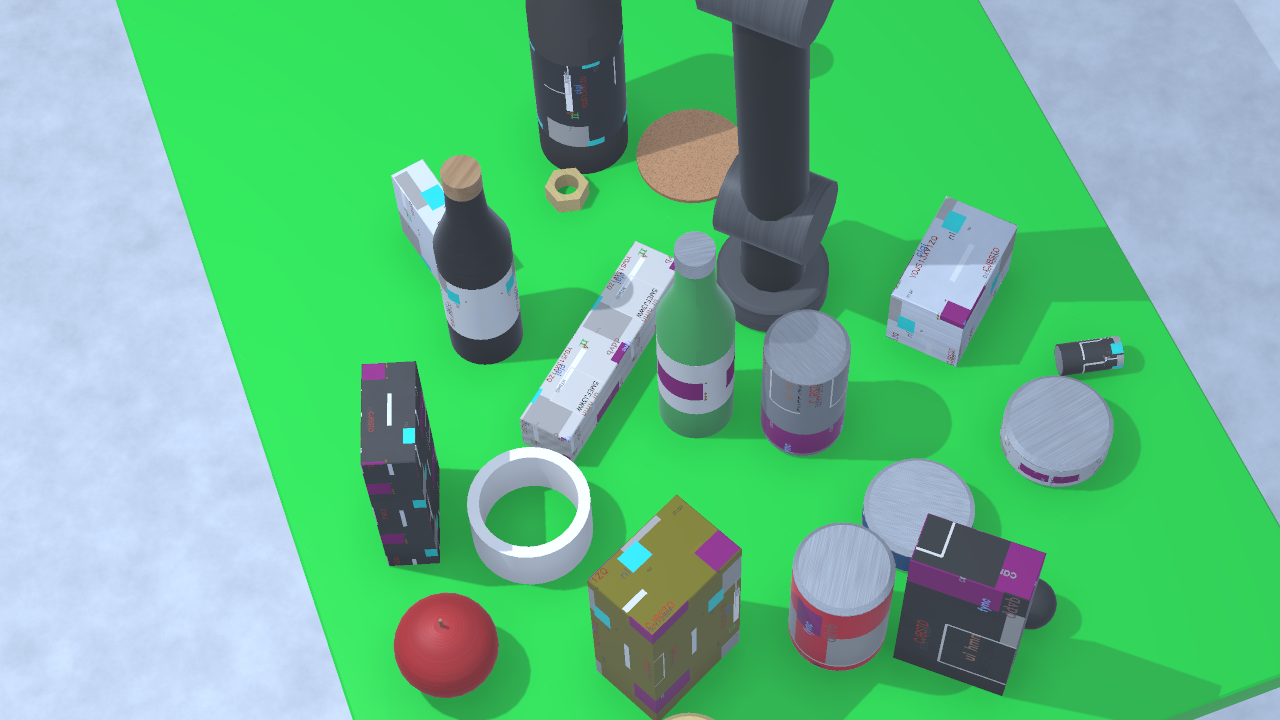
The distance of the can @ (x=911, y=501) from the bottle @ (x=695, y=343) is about 0.21m.
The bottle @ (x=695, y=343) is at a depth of 1.71m.
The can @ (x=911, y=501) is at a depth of 1.77m.
